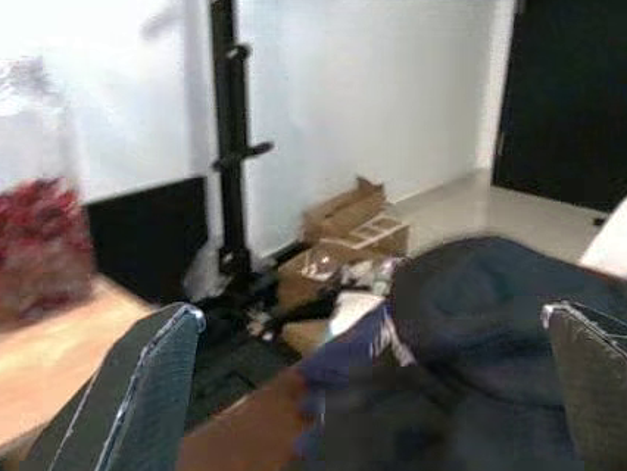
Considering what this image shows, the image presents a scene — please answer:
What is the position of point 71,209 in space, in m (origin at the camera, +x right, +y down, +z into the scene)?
(-0.256, -0.027, 0.640)

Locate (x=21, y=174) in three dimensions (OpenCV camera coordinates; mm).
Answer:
(-294, -61, 612)

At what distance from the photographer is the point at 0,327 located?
0.64 meters

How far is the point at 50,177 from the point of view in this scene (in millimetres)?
620

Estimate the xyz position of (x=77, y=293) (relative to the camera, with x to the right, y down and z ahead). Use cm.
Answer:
(-26.4, 6.6, 67.6)

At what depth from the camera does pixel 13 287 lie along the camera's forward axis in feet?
2.08

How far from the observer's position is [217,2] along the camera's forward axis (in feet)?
5.03

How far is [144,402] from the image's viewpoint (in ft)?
0.27

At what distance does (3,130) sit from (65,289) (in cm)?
17.9

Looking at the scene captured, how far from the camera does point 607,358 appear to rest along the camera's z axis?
0.09m

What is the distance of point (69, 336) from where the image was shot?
62.8 cm

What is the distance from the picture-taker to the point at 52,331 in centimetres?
63.2

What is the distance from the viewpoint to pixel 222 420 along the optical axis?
487 millimetres
